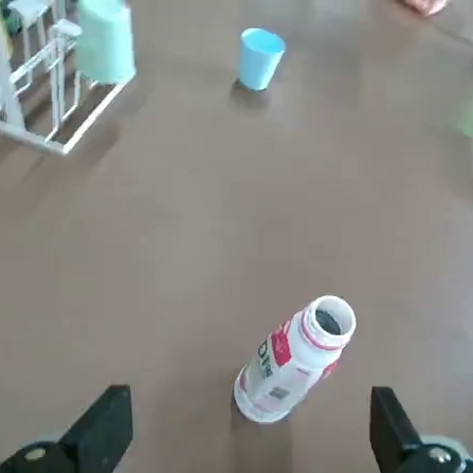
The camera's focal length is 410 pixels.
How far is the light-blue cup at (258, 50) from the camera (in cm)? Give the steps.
True span ≈ 10.4 cm
Endpoints: (243, 84), (268, 31)
Apparent span = √((268 − 243)² + (84 − 31)²) = 59 px
Distance from the camera = focal length × true span / apparent span = 410 × 10.4 / 59 = 72.3 cm
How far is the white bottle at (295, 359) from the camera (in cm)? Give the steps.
True span ≈ 5.5 cm
Endpoints: (270, 334), (317, 381)
Apparent span = √((317 − 270)² + (381 − 334)²) = 66 px
Distance from the camera = focal length × true span / apparent span = 410 × 5.5 / 66 = 34.2 cm
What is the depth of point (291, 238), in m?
0.594
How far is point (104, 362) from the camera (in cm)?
42.3
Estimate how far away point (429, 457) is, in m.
0.095
